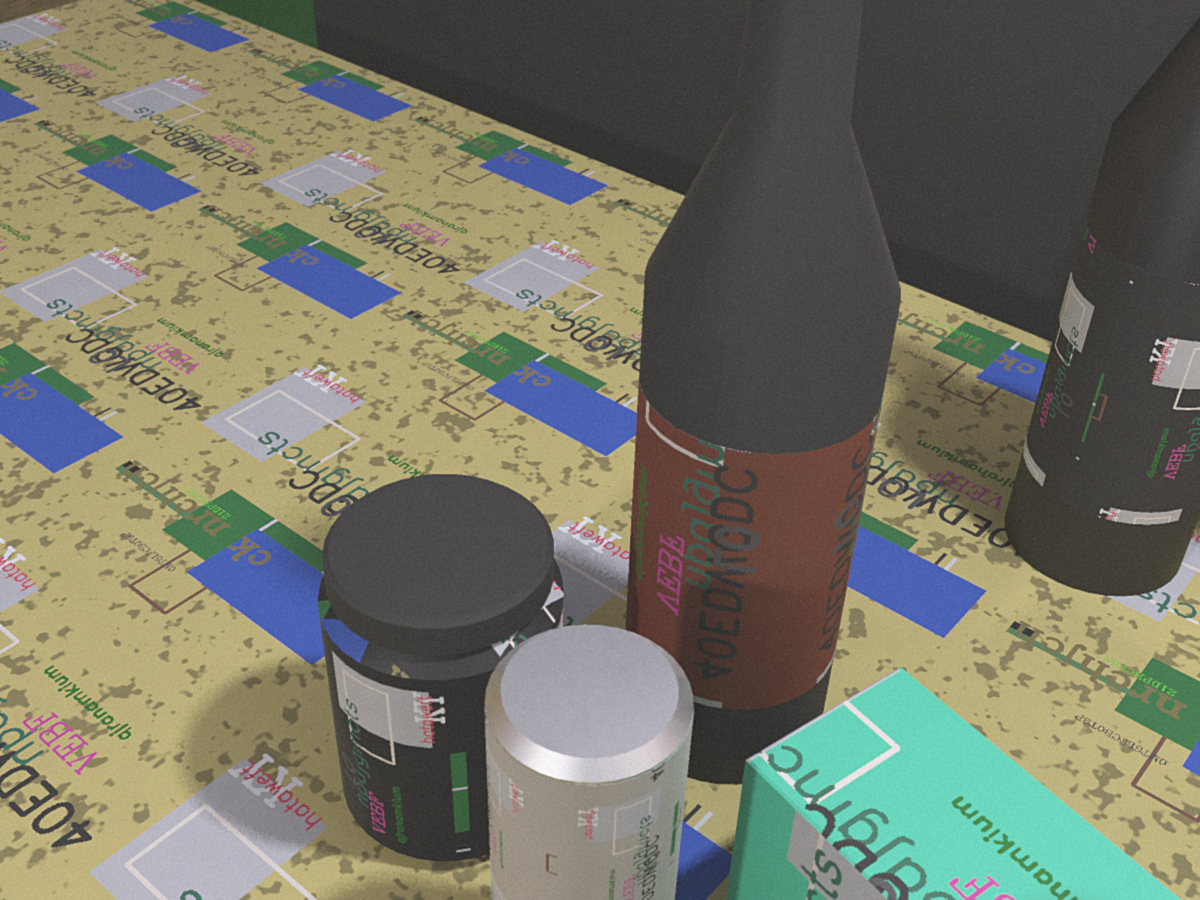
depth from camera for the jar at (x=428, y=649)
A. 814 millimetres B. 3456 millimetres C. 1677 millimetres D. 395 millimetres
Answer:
D
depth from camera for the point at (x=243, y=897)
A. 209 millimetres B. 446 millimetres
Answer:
B
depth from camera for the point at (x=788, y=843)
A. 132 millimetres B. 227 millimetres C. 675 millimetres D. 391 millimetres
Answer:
D
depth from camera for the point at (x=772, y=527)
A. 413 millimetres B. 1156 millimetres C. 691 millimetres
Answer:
A
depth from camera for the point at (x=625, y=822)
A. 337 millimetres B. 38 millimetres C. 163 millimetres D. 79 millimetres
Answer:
A
